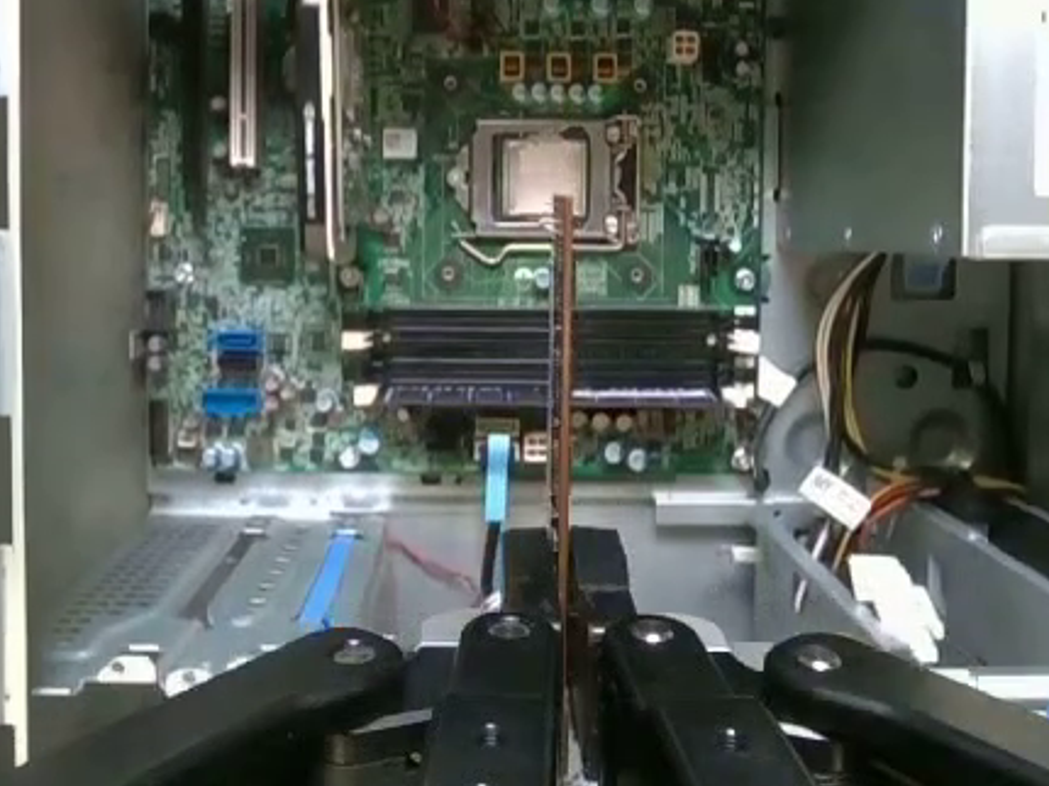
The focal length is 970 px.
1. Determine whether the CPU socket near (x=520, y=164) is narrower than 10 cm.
Yes.
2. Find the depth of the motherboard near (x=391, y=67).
38.2 cm.
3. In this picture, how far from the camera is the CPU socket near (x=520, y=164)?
37.9 cm.
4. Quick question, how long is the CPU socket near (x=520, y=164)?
7.1 cm.
